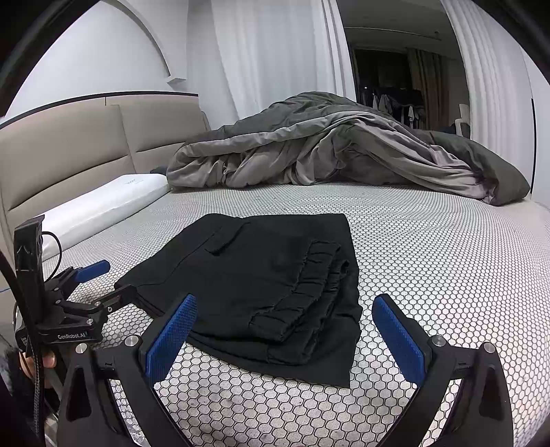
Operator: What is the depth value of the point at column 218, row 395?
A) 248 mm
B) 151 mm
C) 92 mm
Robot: B)
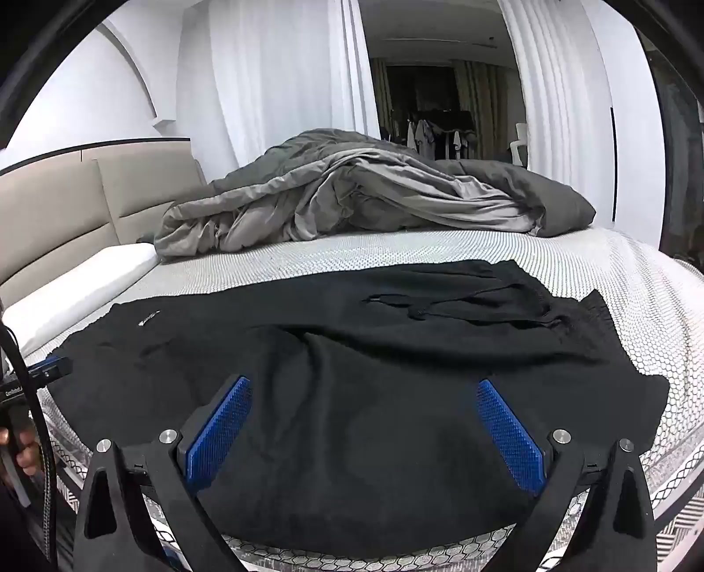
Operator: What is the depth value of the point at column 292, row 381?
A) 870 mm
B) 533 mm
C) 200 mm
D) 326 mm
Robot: C)
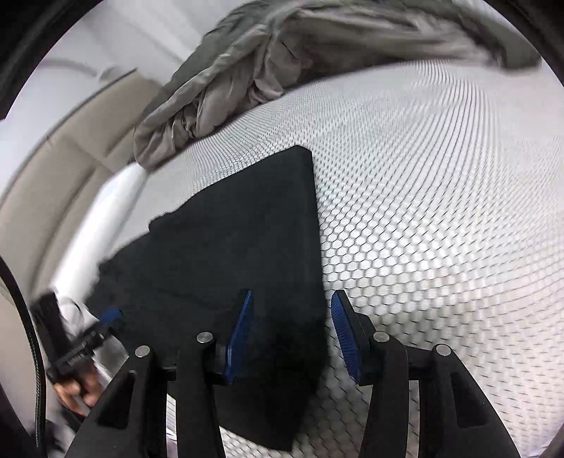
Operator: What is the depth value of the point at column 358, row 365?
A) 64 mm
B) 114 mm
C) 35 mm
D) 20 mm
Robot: A)
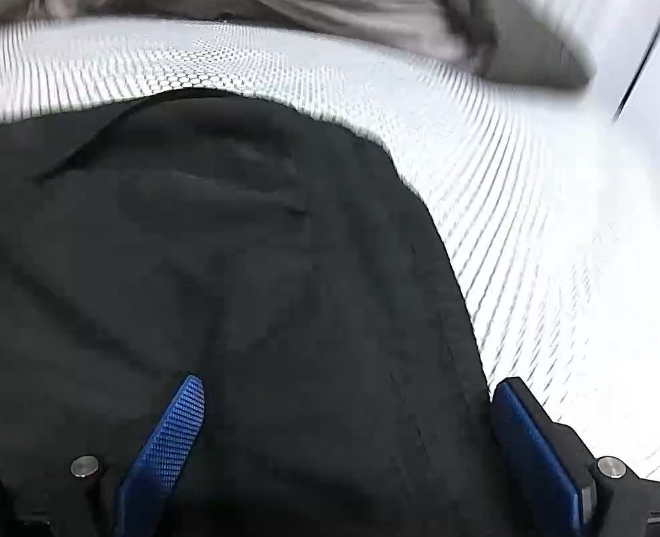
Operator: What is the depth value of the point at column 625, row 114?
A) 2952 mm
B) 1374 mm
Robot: B)
